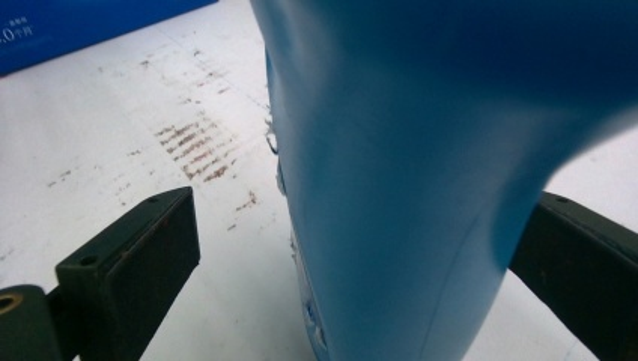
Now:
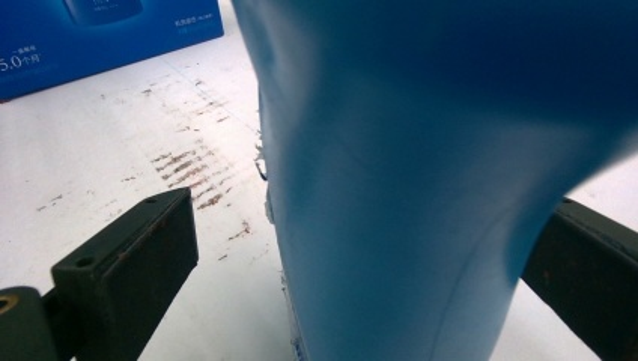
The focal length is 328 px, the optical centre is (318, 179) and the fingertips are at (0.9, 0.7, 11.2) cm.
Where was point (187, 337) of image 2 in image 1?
[202, 302]
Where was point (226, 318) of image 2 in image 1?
[238, 283]
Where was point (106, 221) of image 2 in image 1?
[115, 196]
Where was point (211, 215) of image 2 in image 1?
[218, 187]
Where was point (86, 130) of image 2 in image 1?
[87, 104]
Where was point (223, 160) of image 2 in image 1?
[226, 131]
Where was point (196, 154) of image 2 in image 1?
[199, 126]
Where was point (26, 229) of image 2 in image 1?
[39, 204]
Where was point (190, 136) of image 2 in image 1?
[192, 108]
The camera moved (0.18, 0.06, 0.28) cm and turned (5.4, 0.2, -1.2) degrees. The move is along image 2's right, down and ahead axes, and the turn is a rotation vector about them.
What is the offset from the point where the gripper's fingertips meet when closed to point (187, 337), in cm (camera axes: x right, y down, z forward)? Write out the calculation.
In image 1: (202, 302)
Lens distortion: small
Without the rotation = (202, 302) rotated by (-5.4, -0.2, 1.2) degrees = (193, 336)
Disparity in x = 193 - 187 = 6 px, too small to triangulate
Estimated depth: about 14.6 cm
Right of the camera = (x - centre x) * depth / focal length = (187 - 318) * 14.6 / 328 = -5.8 cm
Down from the camera = (y - centre y) * depth / focal length = (337 - 179) * 14.6 / 328 = 7.0 cm
Offset = (right, down, depth) - fingertips = (-5.8, 7.0, 14.6) - (0.9, 0.7, 11.2) = (-6.7, 6.3, 3.4) cm
Between the fingers? no
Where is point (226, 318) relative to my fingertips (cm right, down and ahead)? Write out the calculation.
In image 1: (238, 283)
Lens distortion: small
Without the rotation = (238, 283) rotated by (-5.4, -0.2, 1.2) degrees = (231, 316)
Disparity in x = 231 - 226 = 5 px, too small to triangulate
Estimated depth: about 15.2 cm
Right of the camera = (x - centre x) * depth / focal length = (226 - 318) * 15.2 / 328 = -4.3 cm
Down from the camera = (y - centre y) * depth / focal length = (318 - 179) * 15.2 / 328 = 6.4 cm
Offset = (right, down, depth) - fingertips = (-4.3, 6.4, 15.2) - (0.9, 0.7, 11.2) = (-5.2, 5.7, 4.0) cm
Between the fingers? no
